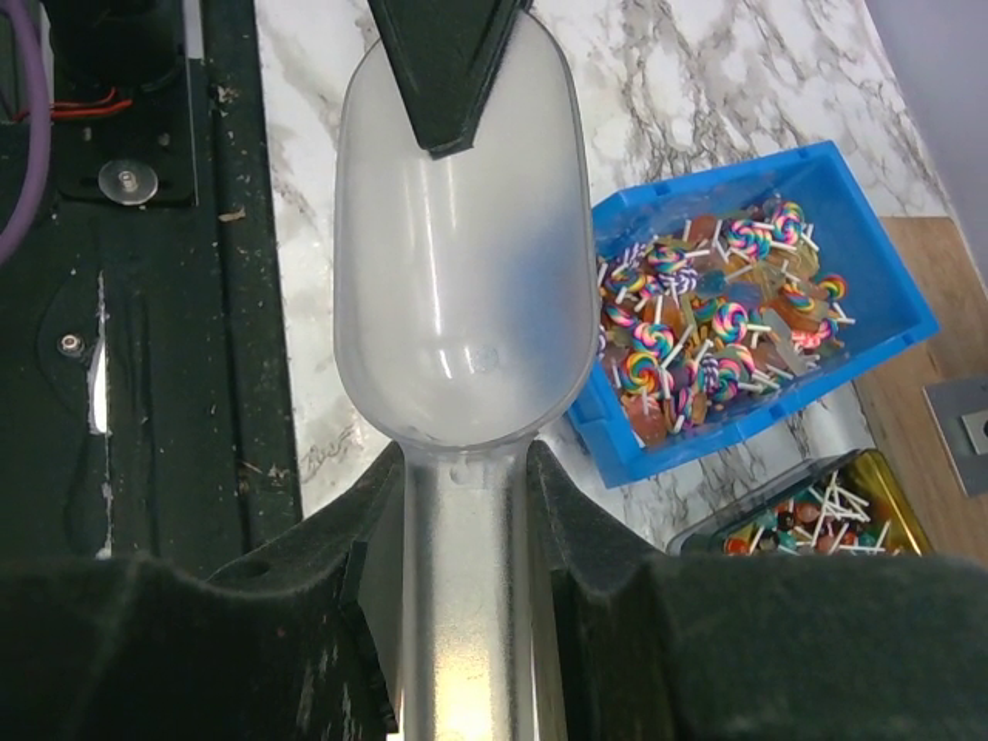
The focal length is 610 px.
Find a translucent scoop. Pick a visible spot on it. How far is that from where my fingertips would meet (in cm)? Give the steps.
Where the fingertips would meet: at (475, 454), depth ≈ 14.9 cm
Translucent scoop: at (463, 263), depth ≈ 13.1 cm
Ahead = object depth - fingertip depth = 13.1 - 14.9 = -1.8 cm
Right of the fingertips ≈ -0.2 cm
Down from the fingertips ≈ -4.4 cm
Distance = √(ahead² + right² + down²) = √((-1.8)² + (-0.2)² + (-4.4)²) = 4.8 cm
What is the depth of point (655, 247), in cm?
41.6
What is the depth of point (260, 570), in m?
0.07
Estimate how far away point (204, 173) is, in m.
0.37
